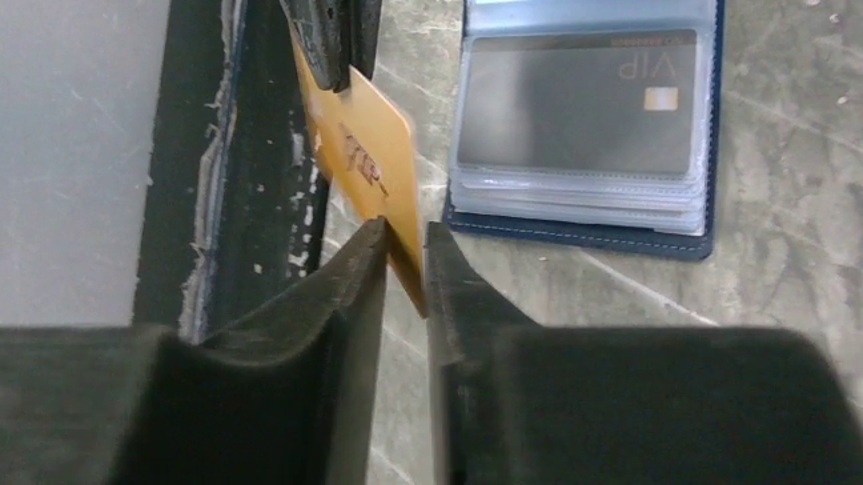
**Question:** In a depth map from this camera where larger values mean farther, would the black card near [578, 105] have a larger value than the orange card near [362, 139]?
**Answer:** Yes.

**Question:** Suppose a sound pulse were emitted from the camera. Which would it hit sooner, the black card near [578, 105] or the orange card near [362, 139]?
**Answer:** The orange card.

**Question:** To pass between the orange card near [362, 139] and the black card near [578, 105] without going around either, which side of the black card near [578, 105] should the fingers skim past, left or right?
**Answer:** Left.

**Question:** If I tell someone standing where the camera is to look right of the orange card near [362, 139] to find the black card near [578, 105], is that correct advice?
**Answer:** Yes.

